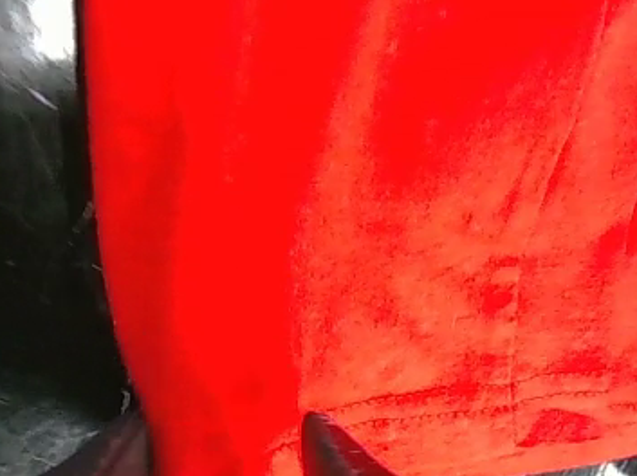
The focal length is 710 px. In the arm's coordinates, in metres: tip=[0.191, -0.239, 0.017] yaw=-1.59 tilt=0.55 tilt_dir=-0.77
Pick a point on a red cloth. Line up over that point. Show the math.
Red cloth: at (448, 168)
Going straight down, the gripper lands at: (222, 433)
Offset right in the picture ≈ 0.050 m
Offset up in the picture ≈ 0.052 m
Picture right, in the arm's axes = (cos(yaw), sin(yaw)) = (cos(-1.59), sin(-1.59)) = (-0.019, -1.000)
Picture up, in the arm's axes = (-sin(yaw), cos(yaw)) = (1.000, -0.019)
Move = offset right × picture right + offset up × picture up = 0.050 × (-0.019, -1.000) + 0.052 × (1.000, -0.019) = (0.051, -0.051) m
New position = tip + move = (0.191, -0.239) + (0.051, -0.051) = (0.242, -0.290) m
Distance to move = √(0.051² + (-0.051)²) = 0.072 m
Lined up before moving (within 0.02 m)? 0.072 ≥ 0.02, so no
